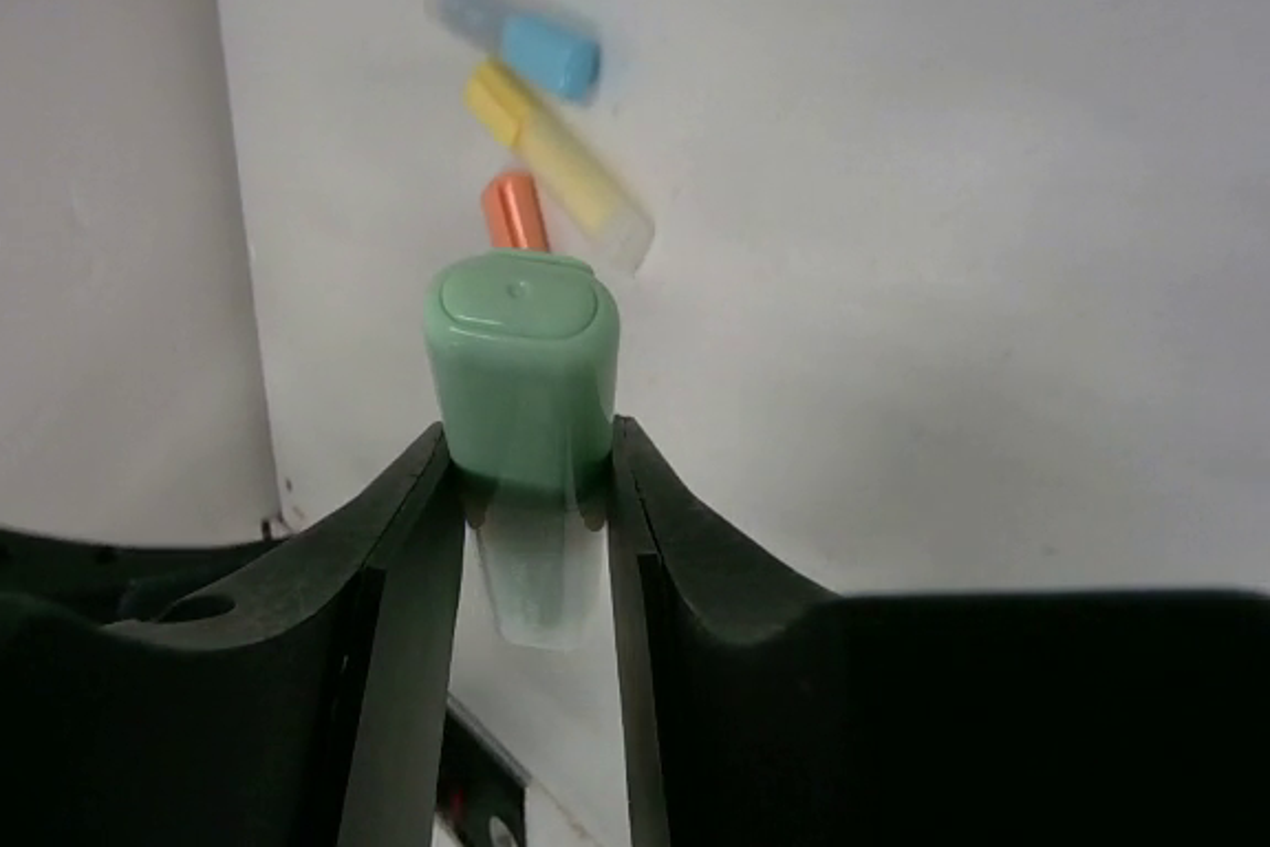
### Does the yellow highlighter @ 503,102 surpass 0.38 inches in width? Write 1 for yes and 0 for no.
1

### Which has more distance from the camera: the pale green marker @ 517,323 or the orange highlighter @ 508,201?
The orange highlighter

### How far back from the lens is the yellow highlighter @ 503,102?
13.9 inches

